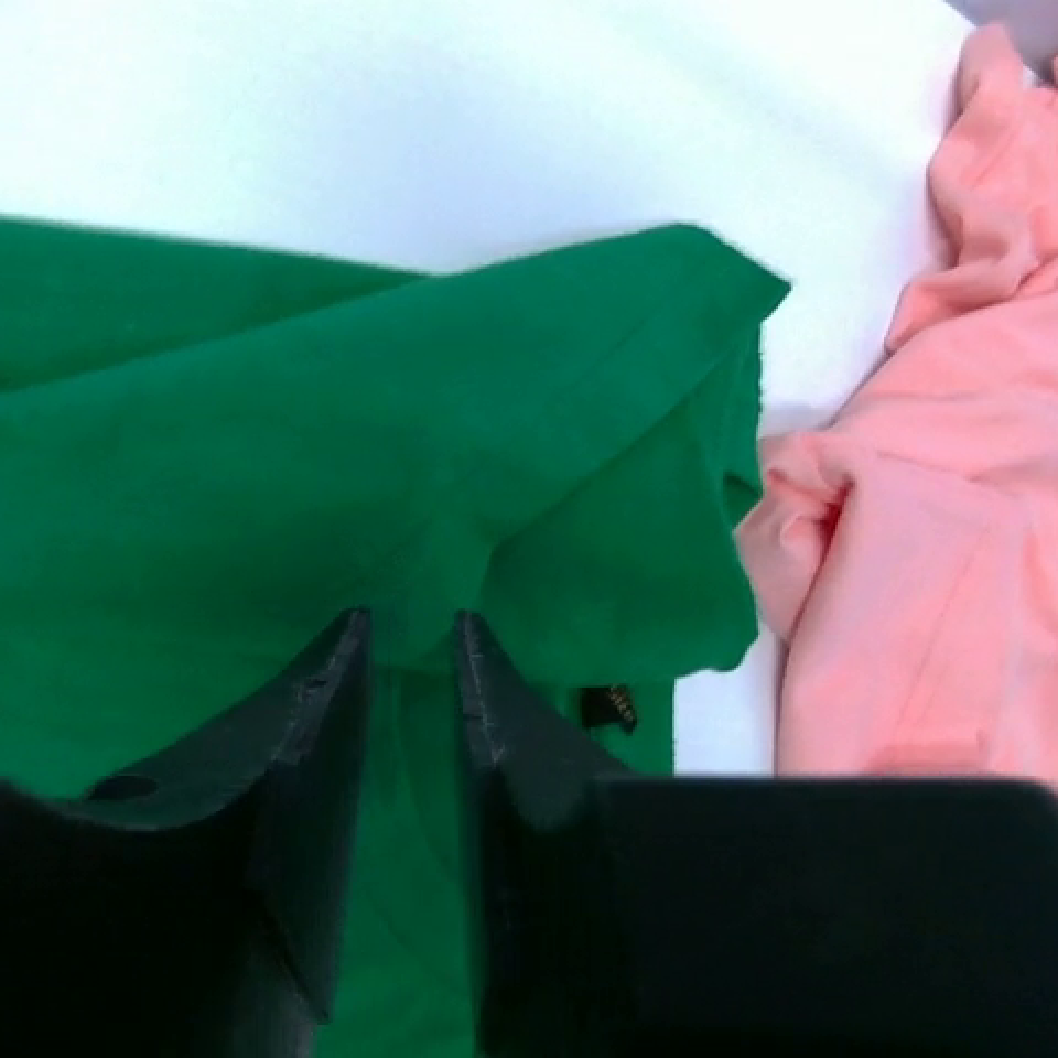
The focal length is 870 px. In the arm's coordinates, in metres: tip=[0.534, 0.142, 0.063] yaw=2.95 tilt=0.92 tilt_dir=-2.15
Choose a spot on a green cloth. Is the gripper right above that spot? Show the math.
Green cloth: at (54, 479)
Going straight down, the gripper lands at: (376, 619)
Error right in the image ≈ -0.055 m
Error up in the image ≈ 0.026 m
Image right, in the arm's axes = (cos(yaw), sin(yaw)) = (cos(2.95), sin(2.95)) = (-0.982, 0.190)
Image up, in the arm's axes = (-sin(yaw), cos(yaw)) = (-0.190, -0.982)
Move = error right * image right + error up * image up = -0.055 * (-0.982, 0.190) + 0.026 * (-0.190, -0.982) = (0.049, -0.036) m
Target = tip + move = (0.534, 0.142) + (0.049, -0.036) = (0.583, 0.106) m
Length of the move = sqrt(0.049^2 + (-0.036)^2) = 0.061 m
Lined up (within 0.02 m)? 0.061 >= 0.02, so no
